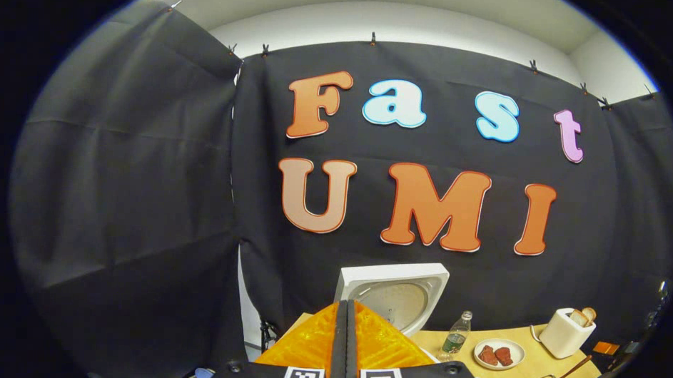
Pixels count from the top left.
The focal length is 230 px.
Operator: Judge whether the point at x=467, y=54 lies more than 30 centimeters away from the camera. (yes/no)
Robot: yes
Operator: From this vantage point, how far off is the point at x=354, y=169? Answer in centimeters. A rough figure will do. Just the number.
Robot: 78
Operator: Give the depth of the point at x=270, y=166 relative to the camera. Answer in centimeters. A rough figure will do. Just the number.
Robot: 92
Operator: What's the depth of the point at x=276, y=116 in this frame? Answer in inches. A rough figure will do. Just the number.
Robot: 35
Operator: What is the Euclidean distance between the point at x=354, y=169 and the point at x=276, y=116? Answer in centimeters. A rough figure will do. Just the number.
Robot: 42
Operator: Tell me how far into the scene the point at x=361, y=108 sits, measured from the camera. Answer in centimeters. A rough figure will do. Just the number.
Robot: 78
